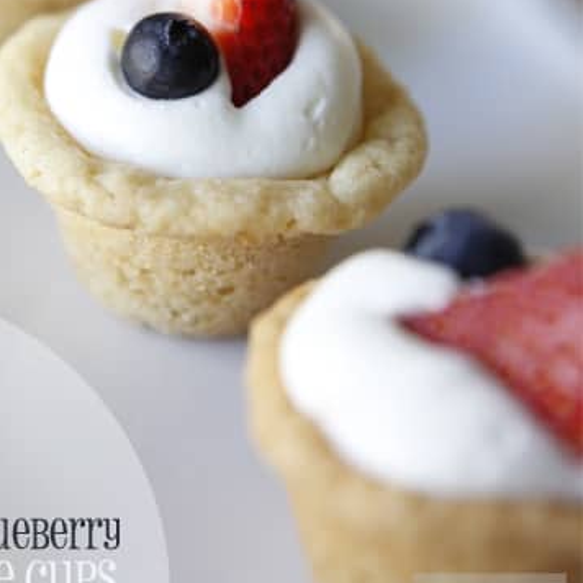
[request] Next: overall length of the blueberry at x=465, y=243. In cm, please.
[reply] 1.1 cm
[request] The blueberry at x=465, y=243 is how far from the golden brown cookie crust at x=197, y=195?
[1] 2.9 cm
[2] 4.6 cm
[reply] 1
